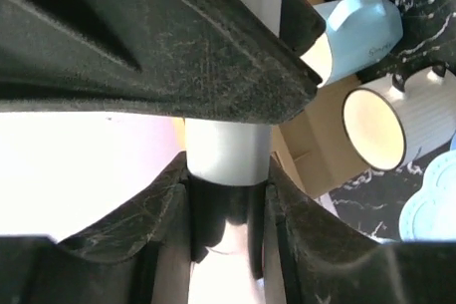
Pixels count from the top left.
If you were moving the white mug at (406,113) instead, would you move it left or right, as the camera sees it, to put it dead centre?
left
If you rotated this photo by 180 degrees, would the light-blue mug at (362,34) be the higher of the two, compared with the white mug at (406,113)?
no
